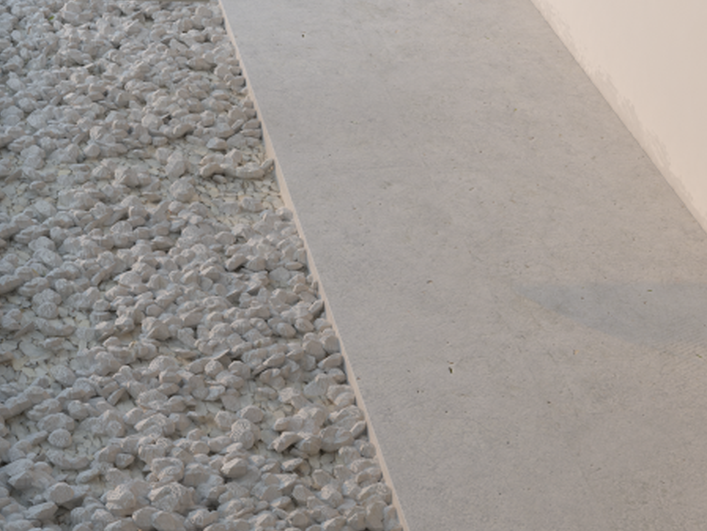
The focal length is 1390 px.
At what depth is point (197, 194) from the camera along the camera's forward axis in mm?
3612

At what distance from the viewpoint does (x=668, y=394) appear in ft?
10.0

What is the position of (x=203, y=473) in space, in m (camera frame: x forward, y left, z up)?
(2.67, 0.29, -0.40)

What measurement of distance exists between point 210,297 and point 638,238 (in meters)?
1.15

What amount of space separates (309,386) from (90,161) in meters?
1.06

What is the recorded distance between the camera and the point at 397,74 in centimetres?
423

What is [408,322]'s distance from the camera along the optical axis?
10.4ft

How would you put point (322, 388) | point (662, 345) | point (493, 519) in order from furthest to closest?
point (662, 345) > point (322, 388) > point (493, 519)

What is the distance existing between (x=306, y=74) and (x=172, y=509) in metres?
1.89

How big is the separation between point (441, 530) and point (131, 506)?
58cm

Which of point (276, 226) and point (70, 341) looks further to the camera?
point (276, 226)

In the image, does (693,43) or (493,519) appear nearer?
(493,519)

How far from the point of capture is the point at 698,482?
281 centimetres

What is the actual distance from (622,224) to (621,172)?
0.94ft

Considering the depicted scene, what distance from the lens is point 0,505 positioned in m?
2.53

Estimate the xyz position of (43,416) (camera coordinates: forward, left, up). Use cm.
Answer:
(278, 62, -30)

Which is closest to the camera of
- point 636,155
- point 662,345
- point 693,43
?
point 662,345

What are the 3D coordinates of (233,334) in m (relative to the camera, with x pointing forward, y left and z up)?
(3.05, 0.26, -0.15)

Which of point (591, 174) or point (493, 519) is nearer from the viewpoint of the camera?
point (493, 519)

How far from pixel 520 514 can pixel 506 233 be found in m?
1.04

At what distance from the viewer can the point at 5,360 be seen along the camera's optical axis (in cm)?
293

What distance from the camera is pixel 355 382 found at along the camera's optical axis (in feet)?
9.69

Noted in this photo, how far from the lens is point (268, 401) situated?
9.65ft
